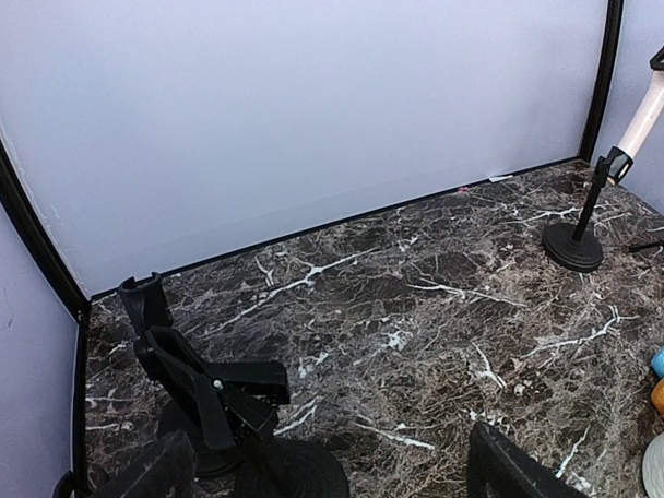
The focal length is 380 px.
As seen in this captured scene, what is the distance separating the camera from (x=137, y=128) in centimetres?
43.3

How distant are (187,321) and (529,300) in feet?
1.536

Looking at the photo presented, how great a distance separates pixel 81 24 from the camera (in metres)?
0.324

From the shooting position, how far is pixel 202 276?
53.9 cm

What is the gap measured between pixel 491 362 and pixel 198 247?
0.460m

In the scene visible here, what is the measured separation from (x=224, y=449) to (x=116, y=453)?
1.010ft

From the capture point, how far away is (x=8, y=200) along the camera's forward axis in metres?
0.371

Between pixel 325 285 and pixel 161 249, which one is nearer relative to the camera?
pixel 325 285

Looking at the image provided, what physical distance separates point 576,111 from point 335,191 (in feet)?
2.120

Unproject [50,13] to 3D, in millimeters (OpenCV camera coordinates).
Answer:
(-333, -284, 297)

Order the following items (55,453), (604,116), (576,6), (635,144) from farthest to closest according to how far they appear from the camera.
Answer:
(604,116) → (576,6) → (635,144) → (55,453)

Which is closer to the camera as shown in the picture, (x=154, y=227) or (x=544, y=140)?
(x=154, y=227)

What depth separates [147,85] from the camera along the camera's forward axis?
16.03 inches

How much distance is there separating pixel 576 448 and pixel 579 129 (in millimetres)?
793

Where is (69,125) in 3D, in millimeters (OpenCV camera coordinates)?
(-340, -163, 387)

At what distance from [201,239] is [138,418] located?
0.977 ft

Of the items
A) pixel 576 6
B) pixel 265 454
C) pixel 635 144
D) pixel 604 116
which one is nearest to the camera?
pixel 265 454

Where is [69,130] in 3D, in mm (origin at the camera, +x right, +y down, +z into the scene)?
(-343, -157, 391)

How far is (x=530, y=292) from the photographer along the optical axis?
47.8cm

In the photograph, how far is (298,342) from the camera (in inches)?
17.45

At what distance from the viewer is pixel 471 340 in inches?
16.84

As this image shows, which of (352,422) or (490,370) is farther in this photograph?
(490,370)

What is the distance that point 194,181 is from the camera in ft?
1.679
